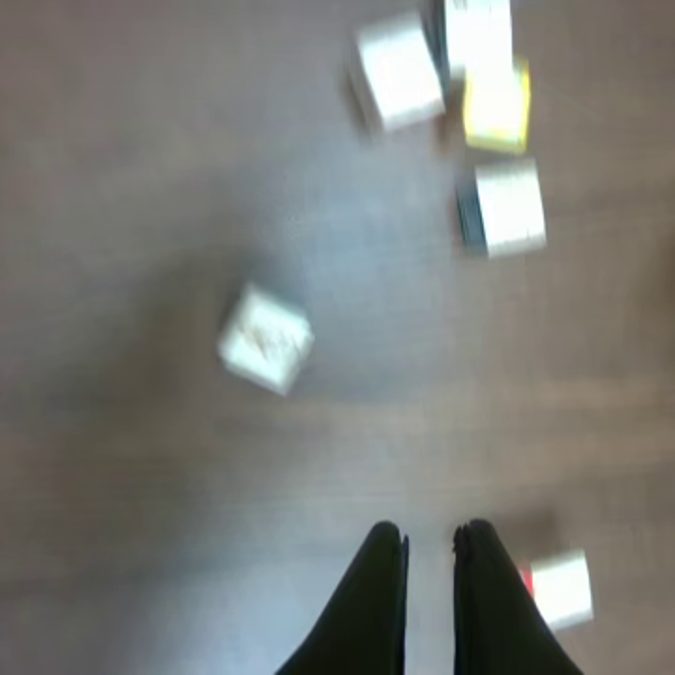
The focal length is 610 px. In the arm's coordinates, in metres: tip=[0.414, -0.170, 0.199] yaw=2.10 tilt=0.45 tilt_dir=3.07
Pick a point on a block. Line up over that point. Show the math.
Block: at (263, 345)
Spot straight below the gripper: (305, 370)
Gap right in the image ≈ -0.020 m
Gap up in the image ≈ 0.015 m
Image right, in the arm's axes = (cos(yaw), sin(yaw)) = (cos(2.10), sin(2.10)) = (-0.505, 0.863)
Image up, in the arm's axes = (-sin(yaw), cos(yaw)) = (-0.863, -0.505)
Move = gap right · image right + gap up · image up = -0.020 · (-0.505, 0.863) + 0.015 · (-0.863, -0.505) = (-0.003, -0.025) m
New position = tip + move = (0.414, -0.170) + (-0.003, -0.025) = (0.411, -0.195) m
Length of the move = √((-0.003)² + (-0.025)²) = 0.025 m
Lined up to begin with (within 0.02 m)? 0.025 ≥ 0.02, so no
